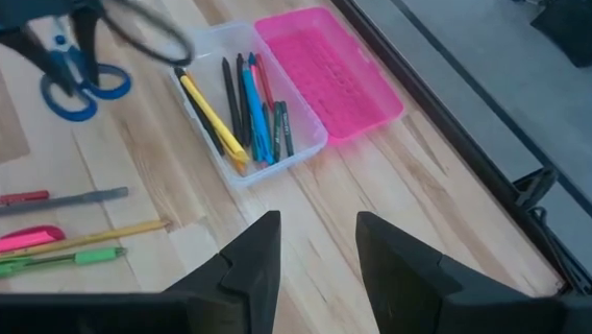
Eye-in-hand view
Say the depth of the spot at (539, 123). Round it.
1.9 m.
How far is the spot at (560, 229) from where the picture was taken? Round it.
1.6 m.
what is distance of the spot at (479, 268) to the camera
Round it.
0.4 m.
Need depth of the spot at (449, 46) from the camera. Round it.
2.0 m.
